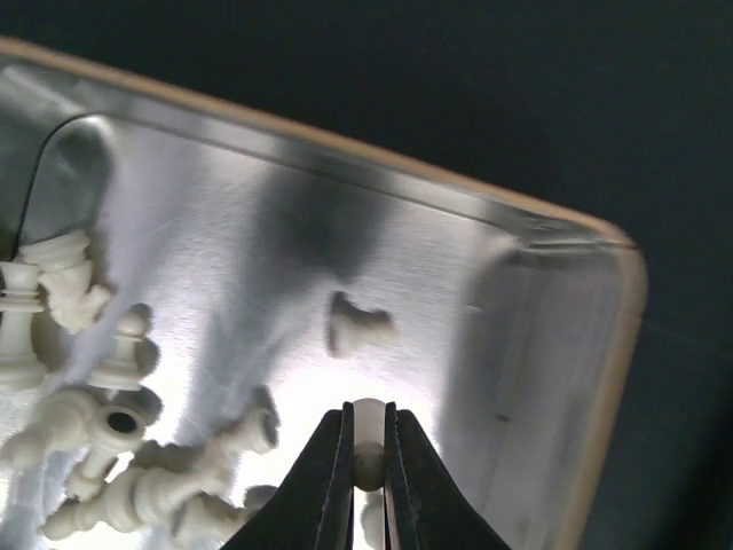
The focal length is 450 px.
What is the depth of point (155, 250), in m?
0.152
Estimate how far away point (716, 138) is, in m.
0.189
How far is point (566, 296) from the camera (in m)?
0.160
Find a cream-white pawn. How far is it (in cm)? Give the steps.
Location: (77, 304)
Endpoints: (51, 239), (93, 323)
Apparent size = sqrt((93 - 51)^2 + (323 - 239)^2) = 94 px
Actual size: about 3.0 cm
Distance = focal length * actual size / apparent size = 450 * 3.0 / 94 = 14.4 cm
